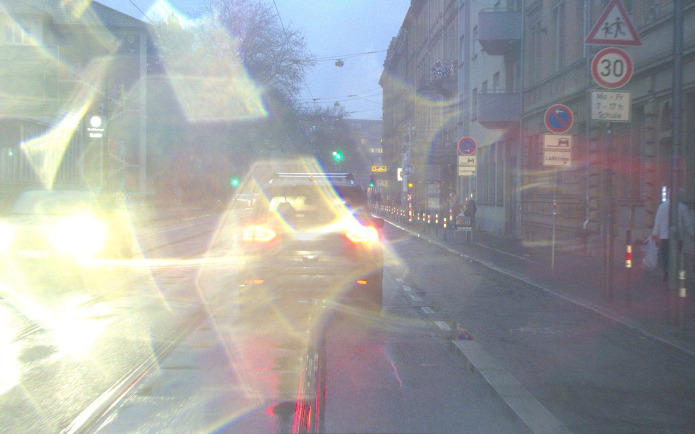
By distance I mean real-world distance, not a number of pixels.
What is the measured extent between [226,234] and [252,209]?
17.4 inches

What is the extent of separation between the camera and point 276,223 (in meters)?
14.8

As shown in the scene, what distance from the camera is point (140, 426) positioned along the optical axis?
8196 millimetres

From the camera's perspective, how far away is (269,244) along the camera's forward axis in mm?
14827

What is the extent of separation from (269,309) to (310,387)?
1032 millimetres

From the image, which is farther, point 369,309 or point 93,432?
point 369,309

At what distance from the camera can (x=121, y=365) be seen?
1101 cm

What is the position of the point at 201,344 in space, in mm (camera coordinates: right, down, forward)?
(-1690, 1541, 14579)

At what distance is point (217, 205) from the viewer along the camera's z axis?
14.7 m

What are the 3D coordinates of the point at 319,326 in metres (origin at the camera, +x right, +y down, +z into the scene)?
(-0.31, 1.35, 14.74)

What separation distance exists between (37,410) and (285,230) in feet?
21.2

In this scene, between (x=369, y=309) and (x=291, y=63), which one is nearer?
(x=369, y=309)

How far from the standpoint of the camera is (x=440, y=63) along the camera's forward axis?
1810 centimetres

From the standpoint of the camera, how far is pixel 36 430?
8.00 metres

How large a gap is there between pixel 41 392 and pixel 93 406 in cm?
56

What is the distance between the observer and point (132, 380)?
33.6ft

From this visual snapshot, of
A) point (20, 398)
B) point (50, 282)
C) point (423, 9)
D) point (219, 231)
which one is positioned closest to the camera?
point (20, 398)

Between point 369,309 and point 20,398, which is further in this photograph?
point 369,309

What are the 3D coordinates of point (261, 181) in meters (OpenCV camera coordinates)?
(-0.99, -0.36, 14.74)

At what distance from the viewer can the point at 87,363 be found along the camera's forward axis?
10878 millimetres

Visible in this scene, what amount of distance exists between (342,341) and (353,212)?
1536 mm

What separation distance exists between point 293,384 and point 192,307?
3.00 m

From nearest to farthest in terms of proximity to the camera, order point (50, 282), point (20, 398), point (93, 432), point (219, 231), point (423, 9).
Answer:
1. point (93, 432)
2. point (20, 398)
3. point (219, 231)
4. point (423, 9)
5. point (50, 282)
